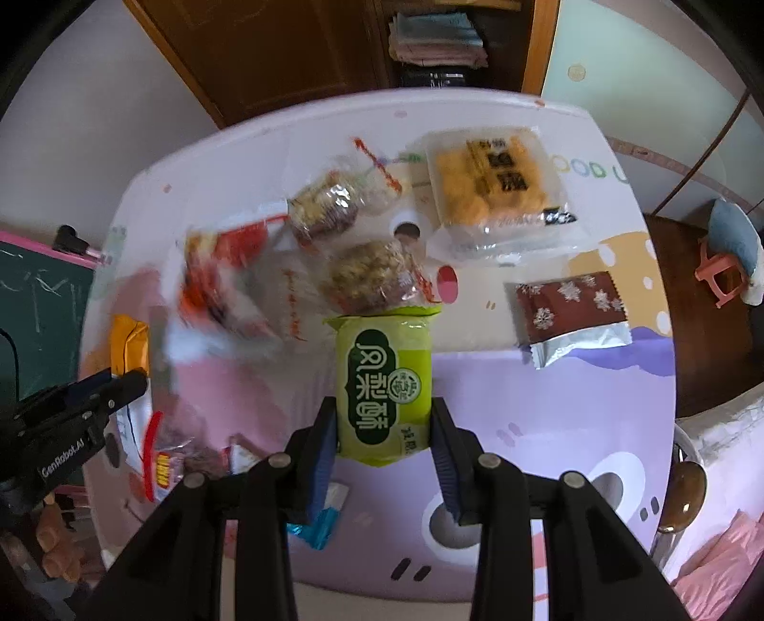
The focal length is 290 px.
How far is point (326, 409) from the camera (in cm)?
10.8
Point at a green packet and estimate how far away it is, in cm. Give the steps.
Pixel: (383, 354)
Edge pixels: (380, 316), (392, 462)
Size in the image = √((392 - 380)² + (462 - 316)²) = 146 px
Physical size ≈ 5.8 cm
Distance from the camera = focal length · physical size / size in the image = 290 · 5.8 / 146 = 11.5 cm
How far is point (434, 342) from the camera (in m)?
0.173
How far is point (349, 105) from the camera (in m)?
0.236
